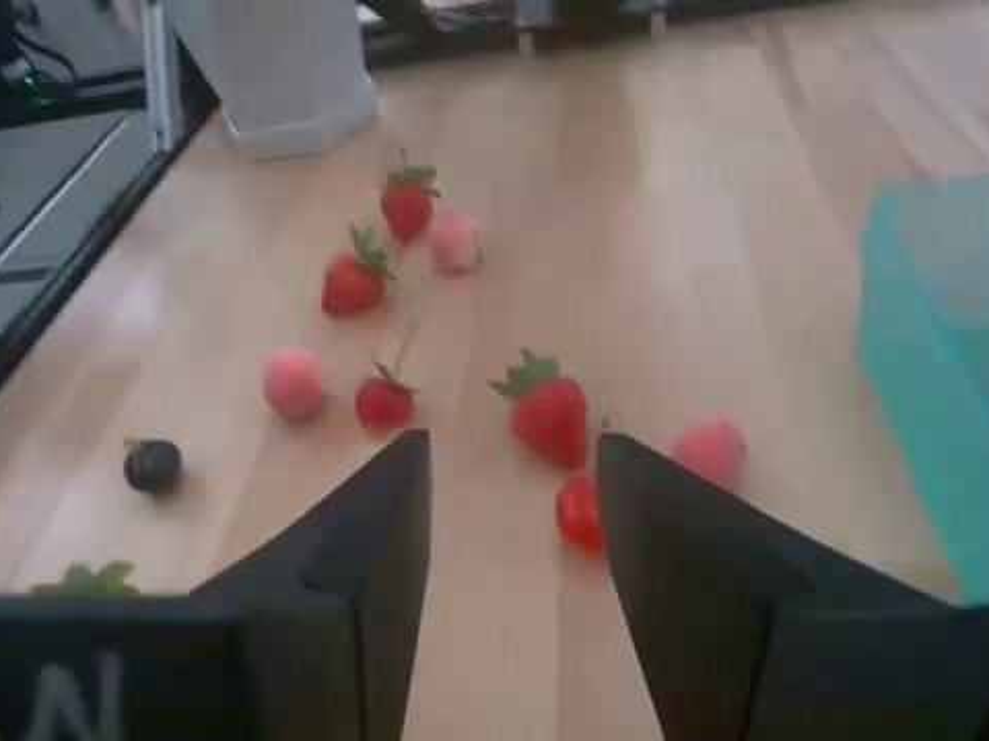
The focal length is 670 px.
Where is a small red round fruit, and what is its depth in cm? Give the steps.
Location: (580, 501)
Edge pixels: (573, 475), (582, 549)
Span in pixels = √((582 - 573)² + (549 - 475)²) = 75 px
Real span ≈ 2.7 cm
Depth = focal length · real span / span in pixels = 670 · 2.7 / 75 = 24.1 cm
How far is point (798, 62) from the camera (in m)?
0.472
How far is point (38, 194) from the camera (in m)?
2.764
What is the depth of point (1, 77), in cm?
68.4
